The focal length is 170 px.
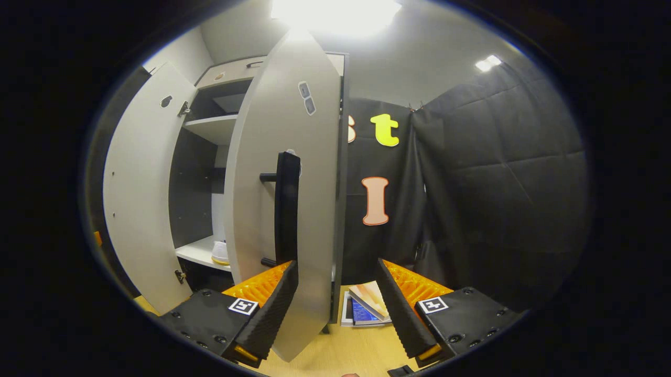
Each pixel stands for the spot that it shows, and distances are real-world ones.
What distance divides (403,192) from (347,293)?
793 mm

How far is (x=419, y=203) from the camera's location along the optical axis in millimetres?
1011

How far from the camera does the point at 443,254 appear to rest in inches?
29.78

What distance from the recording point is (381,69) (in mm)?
1107

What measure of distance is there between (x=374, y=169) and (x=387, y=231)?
0.47 metres

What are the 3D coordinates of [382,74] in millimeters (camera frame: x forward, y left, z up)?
(1115, -423, 1217)

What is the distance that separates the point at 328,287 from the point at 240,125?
39.1 cm

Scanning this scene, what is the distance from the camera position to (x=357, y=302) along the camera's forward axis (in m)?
0.57

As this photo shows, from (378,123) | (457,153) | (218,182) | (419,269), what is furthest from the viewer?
(378,123)

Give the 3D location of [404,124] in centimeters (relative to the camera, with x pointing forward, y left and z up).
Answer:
(112.7, -53.0, 60.2)

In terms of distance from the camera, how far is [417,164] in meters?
1.07

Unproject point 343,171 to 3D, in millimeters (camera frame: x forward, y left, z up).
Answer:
(368, -15, 53)

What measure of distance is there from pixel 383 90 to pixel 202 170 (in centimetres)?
141.3

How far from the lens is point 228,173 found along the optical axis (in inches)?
4.89

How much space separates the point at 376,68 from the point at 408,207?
1.44m

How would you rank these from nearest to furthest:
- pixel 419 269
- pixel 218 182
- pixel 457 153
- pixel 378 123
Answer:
1. pixel 218 182
2. pixel 457 153
3. pixel 419 269
4. pixel 378 123

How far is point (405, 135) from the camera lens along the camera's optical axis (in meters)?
1.12

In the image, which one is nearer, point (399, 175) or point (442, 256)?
point (442, 256)

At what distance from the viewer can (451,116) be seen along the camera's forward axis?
70.9 centimetres

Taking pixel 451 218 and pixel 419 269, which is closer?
pixel 451 218

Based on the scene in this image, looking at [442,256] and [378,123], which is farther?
[378,123]

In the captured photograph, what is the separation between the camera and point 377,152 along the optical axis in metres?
1.07

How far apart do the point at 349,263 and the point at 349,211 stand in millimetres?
389
